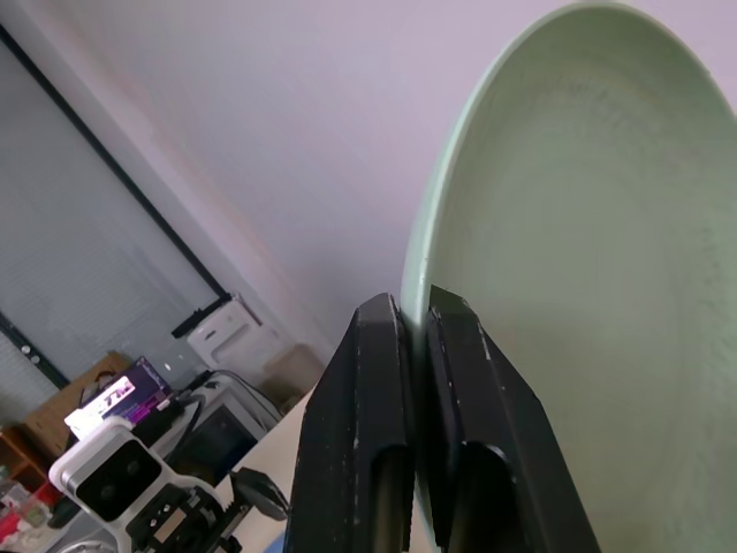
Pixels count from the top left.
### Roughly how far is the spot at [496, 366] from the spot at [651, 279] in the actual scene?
Just about 12.7 cm.

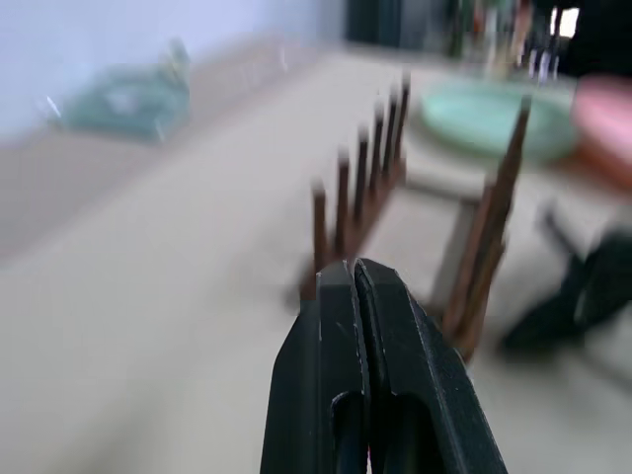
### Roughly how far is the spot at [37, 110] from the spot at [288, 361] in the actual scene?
Just about 57.4 cm.

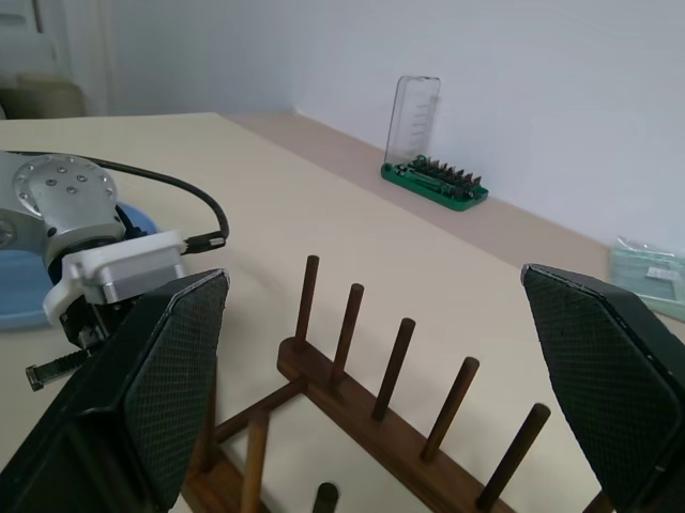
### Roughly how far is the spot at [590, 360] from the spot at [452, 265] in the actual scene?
Just about 40.6 cm.

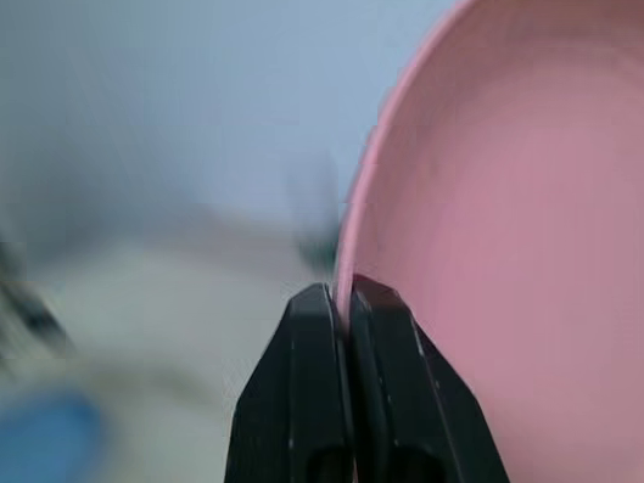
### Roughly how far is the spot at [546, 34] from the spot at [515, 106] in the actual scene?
Just about 1.8 cm.

